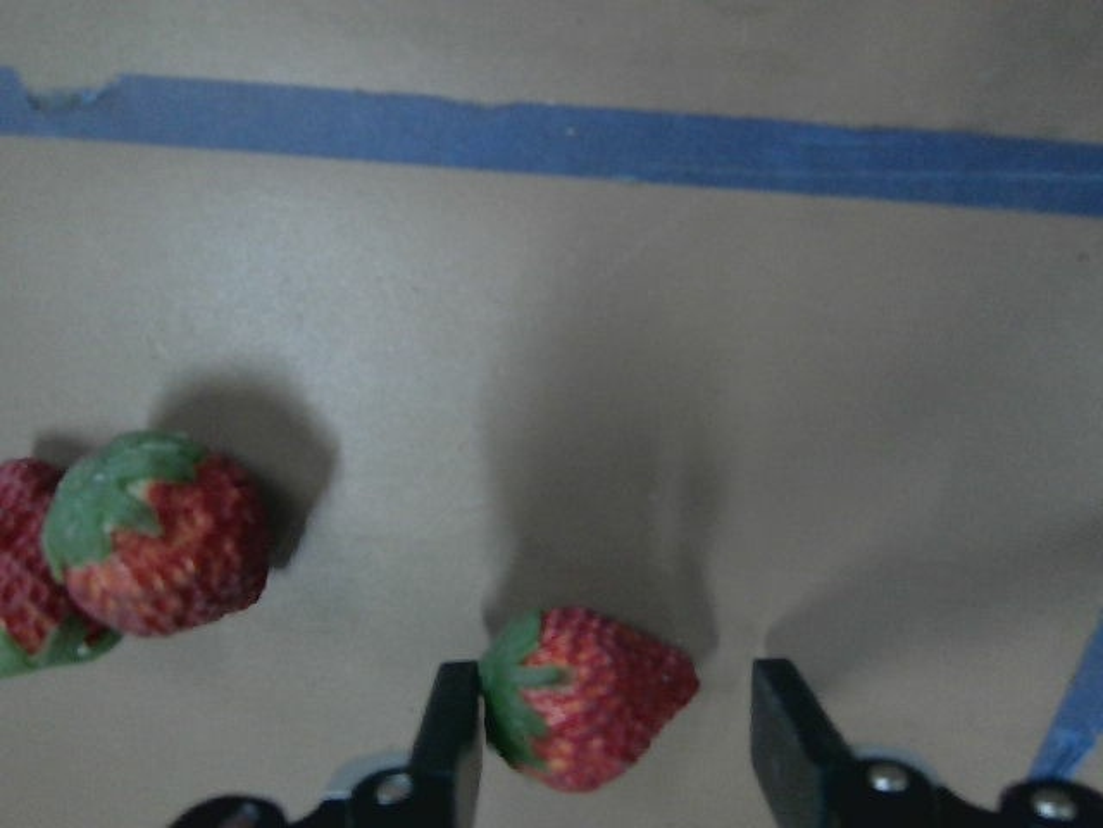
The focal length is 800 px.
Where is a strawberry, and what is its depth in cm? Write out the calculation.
Pixel: (579, 689)
Endpoints: (505, 628), (644, 750)
Apparent span = sqrt((644 - 505)^2 + (750 - 628)^2) = 185 px
True span ≈ 3.1 cm
Depth = focal length * true span / apparent span = 800 * 3.1 / 185 = 13.4 cm
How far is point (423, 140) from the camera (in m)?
0.12
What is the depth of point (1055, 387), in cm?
12.4
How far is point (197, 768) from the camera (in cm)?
18.0
